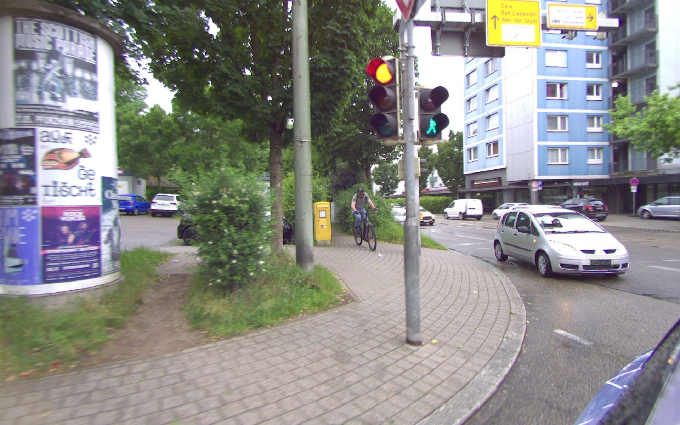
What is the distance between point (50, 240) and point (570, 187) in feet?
120

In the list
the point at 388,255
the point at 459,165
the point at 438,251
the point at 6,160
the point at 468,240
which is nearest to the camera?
the point at 6,160

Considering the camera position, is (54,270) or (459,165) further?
(459,165)

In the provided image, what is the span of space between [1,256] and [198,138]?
103 feet

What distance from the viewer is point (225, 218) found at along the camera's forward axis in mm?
4411

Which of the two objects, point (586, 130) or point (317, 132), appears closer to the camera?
point (317, 132)

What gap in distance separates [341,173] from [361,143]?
3316 millimetres

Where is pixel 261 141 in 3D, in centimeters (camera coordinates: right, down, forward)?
(-187, -162, 886)

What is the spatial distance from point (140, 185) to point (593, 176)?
133 feet

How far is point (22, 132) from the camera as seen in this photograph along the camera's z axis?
153 inches

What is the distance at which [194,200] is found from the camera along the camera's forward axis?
4.18 m

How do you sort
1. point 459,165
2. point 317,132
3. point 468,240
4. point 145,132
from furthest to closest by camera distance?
point 459,165, point 145,132, point 468,240, point 317,132

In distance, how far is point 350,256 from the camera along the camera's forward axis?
9043 mm

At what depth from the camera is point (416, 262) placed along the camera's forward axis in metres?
8.60

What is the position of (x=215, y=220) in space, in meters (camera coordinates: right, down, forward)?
(-1.48, 0.14, 4.32)

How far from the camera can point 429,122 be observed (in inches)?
145

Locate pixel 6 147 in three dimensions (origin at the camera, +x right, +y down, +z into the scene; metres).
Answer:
(-3.63, -0.65, 3.89)

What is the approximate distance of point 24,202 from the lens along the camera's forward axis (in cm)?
391

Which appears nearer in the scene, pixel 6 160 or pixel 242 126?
pixel 6 160

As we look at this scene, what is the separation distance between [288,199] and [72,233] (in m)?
9.43

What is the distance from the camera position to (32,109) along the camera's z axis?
387 cm

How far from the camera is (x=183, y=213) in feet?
14.0

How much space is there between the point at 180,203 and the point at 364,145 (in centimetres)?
1171
